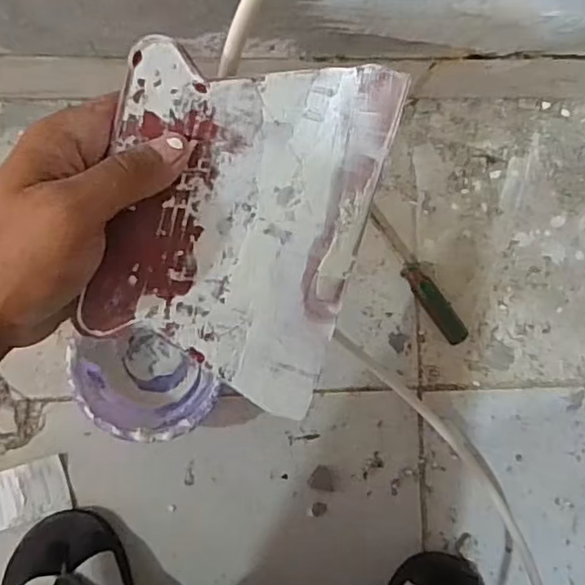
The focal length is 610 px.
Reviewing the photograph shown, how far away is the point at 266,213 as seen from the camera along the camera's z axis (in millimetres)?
286

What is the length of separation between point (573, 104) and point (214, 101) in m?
0.478

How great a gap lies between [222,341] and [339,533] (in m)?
0.345

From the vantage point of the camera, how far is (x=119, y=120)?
266 millimetres

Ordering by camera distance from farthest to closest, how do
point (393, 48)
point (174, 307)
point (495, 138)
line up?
1. point (495, 138)
2. point (393, 48)
3. point (174, 307)

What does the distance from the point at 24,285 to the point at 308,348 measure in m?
0.135

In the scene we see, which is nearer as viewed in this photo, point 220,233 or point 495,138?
point 220,233

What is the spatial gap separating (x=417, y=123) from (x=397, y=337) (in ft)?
0.694

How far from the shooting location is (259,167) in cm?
28.2

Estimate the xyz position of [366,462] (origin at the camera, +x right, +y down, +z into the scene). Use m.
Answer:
(0.069, 0.159, 0.571)

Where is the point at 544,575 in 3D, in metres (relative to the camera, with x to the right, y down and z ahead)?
(0.238, 0.267, 0.575)

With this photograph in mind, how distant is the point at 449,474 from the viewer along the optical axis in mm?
578

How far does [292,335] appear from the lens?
302 millimetres

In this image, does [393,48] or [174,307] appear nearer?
[174,307]

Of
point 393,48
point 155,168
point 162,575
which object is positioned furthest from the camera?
point 162,575

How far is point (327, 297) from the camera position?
0.301m

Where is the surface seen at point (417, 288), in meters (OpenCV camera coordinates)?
(0.118, -0.004, 0.574)

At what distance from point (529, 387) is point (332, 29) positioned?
0.375 meters

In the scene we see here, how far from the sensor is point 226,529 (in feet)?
1.820

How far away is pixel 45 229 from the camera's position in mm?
230

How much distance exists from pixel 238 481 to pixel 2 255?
38.2 centimetres

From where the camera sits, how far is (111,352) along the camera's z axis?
0.551 metres

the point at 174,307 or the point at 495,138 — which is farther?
the point at 495,138
